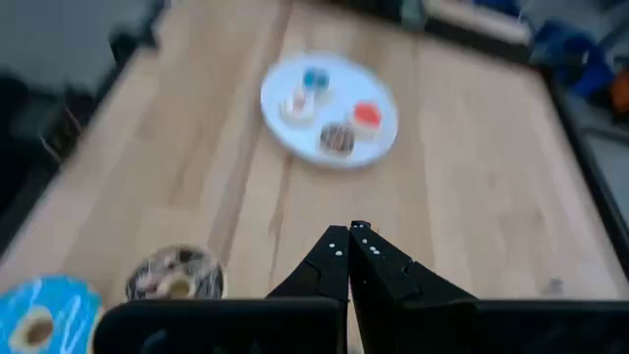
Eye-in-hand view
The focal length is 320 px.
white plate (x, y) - (329, 108)
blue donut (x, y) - (40, 315)
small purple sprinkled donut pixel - Not visible.
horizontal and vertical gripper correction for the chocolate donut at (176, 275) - Left: 5.1in, then down: 4.6in.
